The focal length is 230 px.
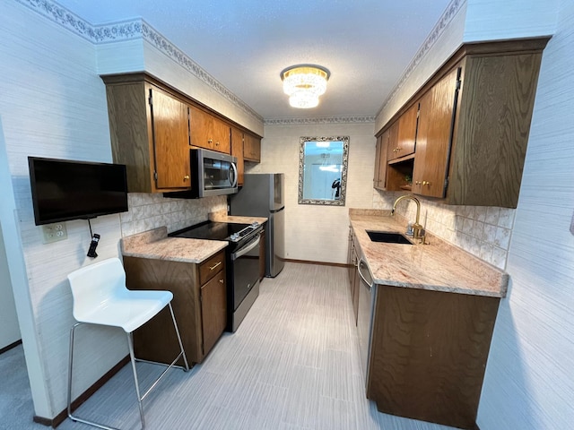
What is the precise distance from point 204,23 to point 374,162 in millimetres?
2859

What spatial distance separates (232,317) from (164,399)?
75cm

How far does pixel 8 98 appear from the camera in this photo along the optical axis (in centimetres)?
116

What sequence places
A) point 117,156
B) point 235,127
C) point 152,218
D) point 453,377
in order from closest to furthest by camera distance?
point 453,377 < point 117,156 < point 152,218 < point 235,127

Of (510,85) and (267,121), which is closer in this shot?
(510,85)

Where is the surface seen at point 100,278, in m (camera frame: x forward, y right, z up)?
(1.54, -1.23, -0.42)

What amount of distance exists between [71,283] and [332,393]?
181cm

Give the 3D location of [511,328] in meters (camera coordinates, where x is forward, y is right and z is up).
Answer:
(1.18, 1.13, -0.57)

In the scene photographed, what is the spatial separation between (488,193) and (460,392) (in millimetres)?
1177

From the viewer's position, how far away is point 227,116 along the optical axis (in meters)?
2.58

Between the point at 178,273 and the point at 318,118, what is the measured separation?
9.98 ft

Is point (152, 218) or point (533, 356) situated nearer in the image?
point (533, 356)

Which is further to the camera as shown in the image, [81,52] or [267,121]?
[267,121]

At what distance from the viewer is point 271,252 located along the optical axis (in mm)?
3332

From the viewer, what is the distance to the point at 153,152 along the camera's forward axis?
167 centimetres

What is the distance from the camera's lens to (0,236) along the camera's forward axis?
1891 mm

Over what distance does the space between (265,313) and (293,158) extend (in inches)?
95.4

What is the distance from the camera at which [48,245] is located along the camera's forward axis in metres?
1.34

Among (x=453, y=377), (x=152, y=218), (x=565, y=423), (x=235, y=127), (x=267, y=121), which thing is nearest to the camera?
(x=565, y=423)

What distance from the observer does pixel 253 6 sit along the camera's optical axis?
1.30 m

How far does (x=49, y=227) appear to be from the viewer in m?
1.33

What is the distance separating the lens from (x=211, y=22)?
1.44m

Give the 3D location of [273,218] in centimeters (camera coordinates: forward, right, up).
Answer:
(323, -19, -4)
